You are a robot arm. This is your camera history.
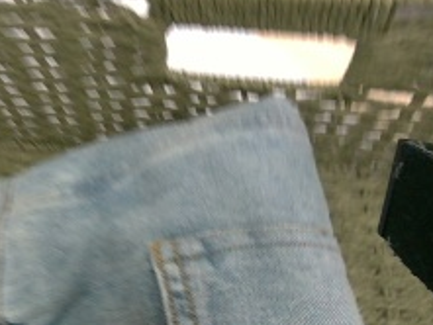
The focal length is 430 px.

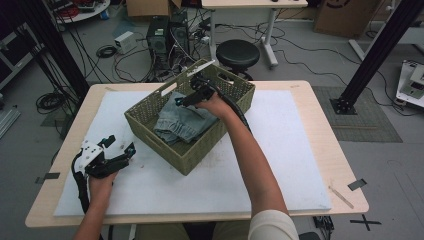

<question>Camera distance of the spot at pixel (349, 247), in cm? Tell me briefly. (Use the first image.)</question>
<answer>The spot at pixel (349, 247) sits 23.8 centimeters from the camera.</answer>
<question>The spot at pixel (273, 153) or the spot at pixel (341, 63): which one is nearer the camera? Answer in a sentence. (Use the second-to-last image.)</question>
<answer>The nearer to the camera, of the spot at pixel (273, 153) and the spot at pixel (341, 63), is the spot at pixel (273, 153).</answer>
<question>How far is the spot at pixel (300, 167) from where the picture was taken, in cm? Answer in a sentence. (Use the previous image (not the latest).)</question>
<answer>The spot at pixel (300, 167) is at a depth of 18.5 centimeters.</answer>
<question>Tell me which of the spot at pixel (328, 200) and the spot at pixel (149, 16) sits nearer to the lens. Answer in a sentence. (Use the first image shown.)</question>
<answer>In the comparison between the spot at pixel (328, 200) and the spot at pixel (149, 16), the closer to the camera is the spot at pixel (149, 16).</answer>
